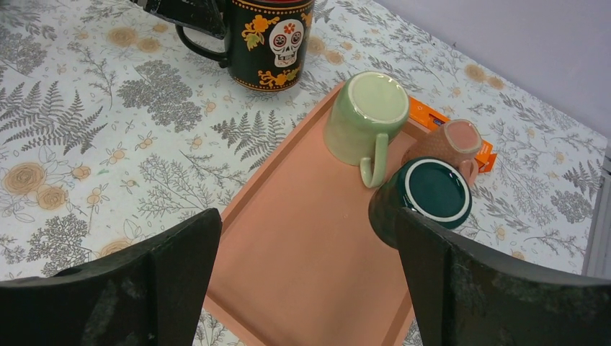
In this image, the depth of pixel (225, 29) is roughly 34.8 cm.
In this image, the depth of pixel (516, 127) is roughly 51.0 cm.
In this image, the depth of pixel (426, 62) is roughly 54.0 cm.
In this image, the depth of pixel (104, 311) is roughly 6.6 cm.
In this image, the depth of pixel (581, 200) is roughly 46.8 cm.
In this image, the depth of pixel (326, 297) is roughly 33.7 cm.
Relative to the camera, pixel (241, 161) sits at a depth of 40.4 cm.
